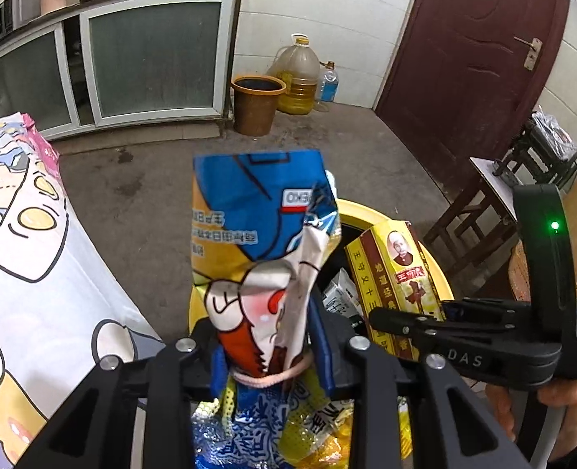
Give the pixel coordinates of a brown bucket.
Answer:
(258,103)
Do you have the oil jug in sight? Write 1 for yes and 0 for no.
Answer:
1
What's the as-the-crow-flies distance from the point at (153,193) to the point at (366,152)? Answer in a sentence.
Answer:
It comes to 110.0 cm.
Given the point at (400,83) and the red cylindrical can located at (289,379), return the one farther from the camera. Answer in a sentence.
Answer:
I can't see the red cylindrical can here.
